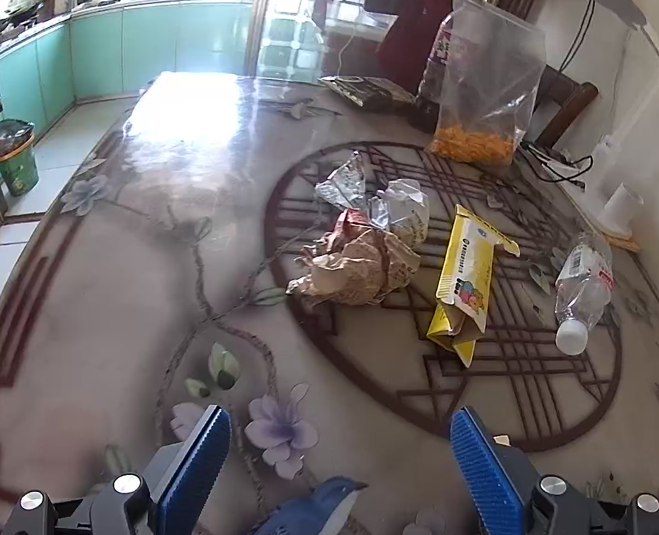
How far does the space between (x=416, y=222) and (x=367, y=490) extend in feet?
0.707

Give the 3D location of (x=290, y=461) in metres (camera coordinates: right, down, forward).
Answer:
(-0.024, 0.113, 0.189)

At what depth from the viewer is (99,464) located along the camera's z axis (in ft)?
0.523

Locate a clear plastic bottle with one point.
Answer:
[583,289]

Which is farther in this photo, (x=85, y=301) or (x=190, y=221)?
(x=190, y=221)

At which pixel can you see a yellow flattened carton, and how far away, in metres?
(465,283), 0.243 metres

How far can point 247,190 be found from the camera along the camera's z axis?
13.96 inches

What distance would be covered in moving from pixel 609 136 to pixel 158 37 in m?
2.561

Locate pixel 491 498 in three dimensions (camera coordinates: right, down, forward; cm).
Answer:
(4.2, 5.8, 7.2)

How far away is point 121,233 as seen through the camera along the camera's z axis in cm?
28.6

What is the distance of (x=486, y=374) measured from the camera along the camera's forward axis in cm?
25.9

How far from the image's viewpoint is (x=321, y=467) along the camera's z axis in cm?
19.0

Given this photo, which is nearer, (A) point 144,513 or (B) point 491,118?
(A) point 144,513

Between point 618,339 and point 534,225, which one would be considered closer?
point 618,339

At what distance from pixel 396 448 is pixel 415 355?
0.075m

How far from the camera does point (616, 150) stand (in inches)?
20.20

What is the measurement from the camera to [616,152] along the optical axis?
51.4 cm

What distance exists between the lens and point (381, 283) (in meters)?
0.242

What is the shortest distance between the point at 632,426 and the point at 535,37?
0.561m
